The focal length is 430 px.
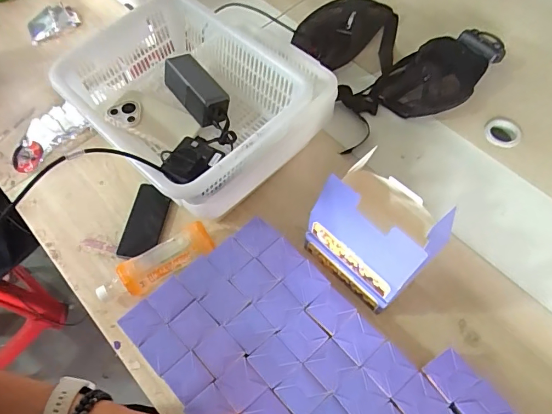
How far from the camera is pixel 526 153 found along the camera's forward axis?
0.92 m

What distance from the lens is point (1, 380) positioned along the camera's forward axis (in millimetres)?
346

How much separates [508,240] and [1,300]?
1350 millimetres

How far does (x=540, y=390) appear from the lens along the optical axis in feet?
2.27

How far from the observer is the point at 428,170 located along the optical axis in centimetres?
90.1

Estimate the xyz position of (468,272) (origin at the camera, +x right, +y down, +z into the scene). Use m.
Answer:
(0.334, 0.116, 0.761)

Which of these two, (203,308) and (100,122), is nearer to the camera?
(100,122)

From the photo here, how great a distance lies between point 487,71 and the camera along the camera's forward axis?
39.95 inches

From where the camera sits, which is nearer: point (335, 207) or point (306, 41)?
point (335, 207)

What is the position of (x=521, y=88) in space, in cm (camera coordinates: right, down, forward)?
(54.8, -26.4, 100.7)

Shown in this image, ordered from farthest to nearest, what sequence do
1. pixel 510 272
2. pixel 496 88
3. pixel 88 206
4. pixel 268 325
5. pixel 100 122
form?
1. pixel 496 88
2. pixel 88 206
3. pixel 510 272
4. pixel 268 325
5. pixel 100 122

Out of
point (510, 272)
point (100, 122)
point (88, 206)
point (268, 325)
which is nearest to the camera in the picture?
point (100, 122)

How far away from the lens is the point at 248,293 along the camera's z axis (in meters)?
0.71

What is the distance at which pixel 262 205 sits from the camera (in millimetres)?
889

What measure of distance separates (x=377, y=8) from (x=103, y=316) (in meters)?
0.95

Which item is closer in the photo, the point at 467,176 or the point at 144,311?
the point at 144,311

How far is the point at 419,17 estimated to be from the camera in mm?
1126

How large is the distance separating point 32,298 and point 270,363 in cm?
108.8

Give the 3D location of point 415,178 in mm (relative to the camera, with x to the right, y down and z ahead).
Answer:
(282, -56, 894)

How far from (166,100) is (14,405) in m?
0.54

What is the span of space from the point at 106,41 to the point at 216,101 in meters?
0.22

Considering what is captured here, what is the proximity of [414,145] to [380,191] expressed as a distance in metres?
0.28

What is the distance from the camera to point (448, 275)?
0.75 m
